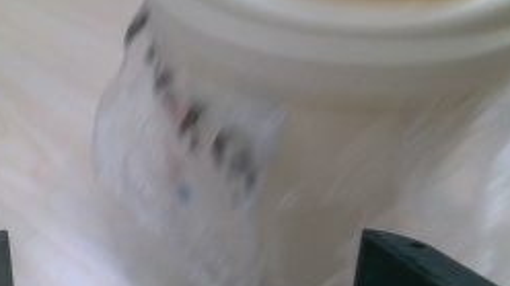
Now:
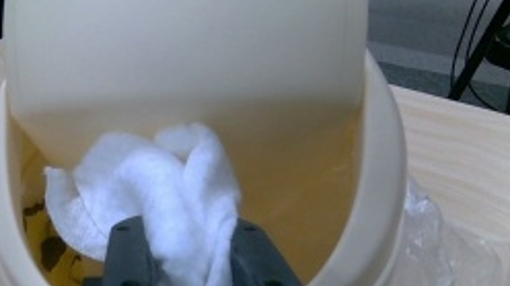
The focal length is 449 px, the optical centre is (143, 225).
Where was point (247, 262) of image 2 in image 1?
out of view
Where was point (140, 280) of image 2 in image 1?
out of view
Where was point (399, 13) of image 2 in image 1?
hidden
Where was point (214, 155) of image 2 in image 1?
out of view
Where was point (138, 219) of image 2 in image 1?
out of view
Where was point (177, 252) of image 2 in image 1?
out of view
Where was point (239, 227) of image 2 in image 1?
out of view
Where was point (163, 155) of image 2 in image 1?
out of view
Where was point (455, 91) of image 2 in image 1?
hidden
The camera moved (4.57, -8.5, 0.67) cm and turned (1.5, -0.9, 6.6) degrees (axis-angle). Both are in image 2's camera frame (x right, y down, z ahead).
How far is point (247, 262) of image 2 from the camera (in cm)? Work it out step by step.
In image 1: out of view, so can't triangulate
Estimated depth ~ 8.4 cm
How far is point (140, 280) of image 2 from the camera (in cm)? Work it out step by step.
In image 1: out of view, so can't triangulate
Estimated depth ~ 7.9 cm
